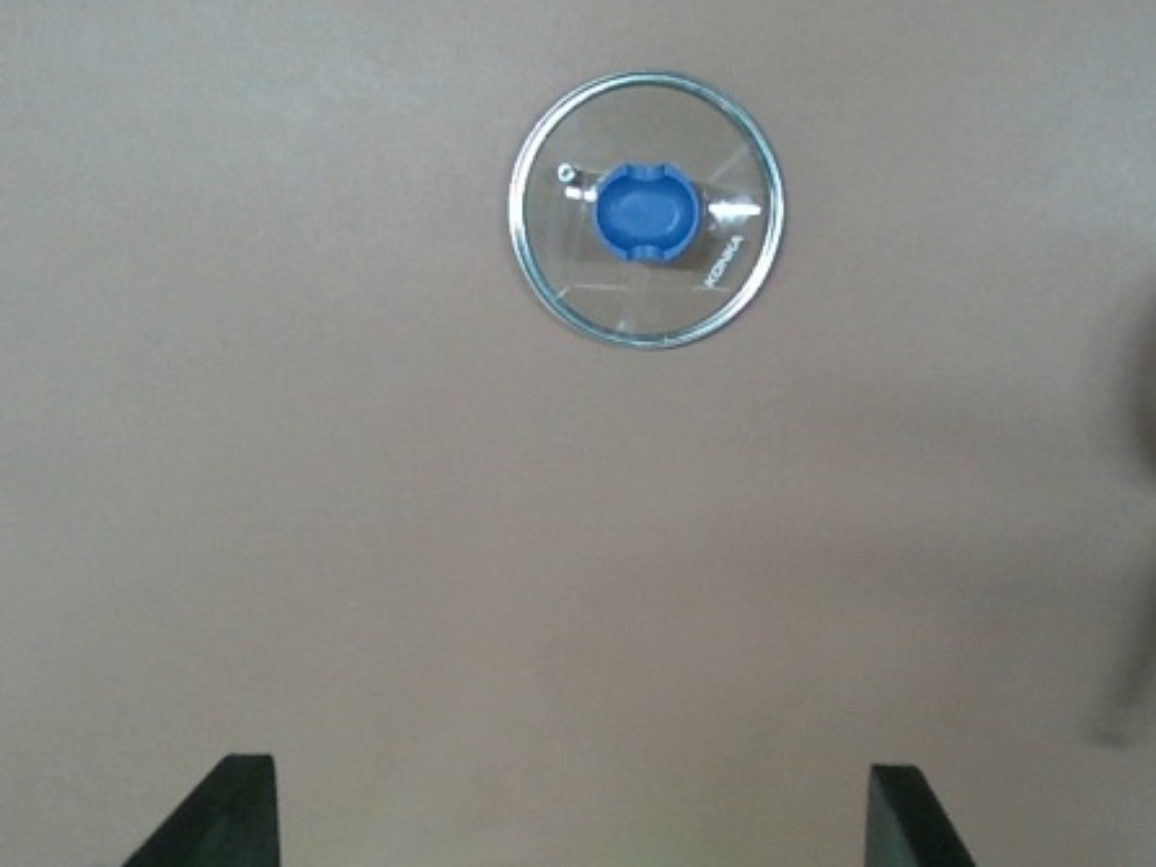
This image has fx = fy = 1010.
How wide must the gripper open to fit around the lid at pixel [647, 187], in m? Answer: That'd be about 0.172m.
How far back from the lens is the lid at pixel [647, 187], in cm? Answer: Roughly 57.7cm from the viewpoint.
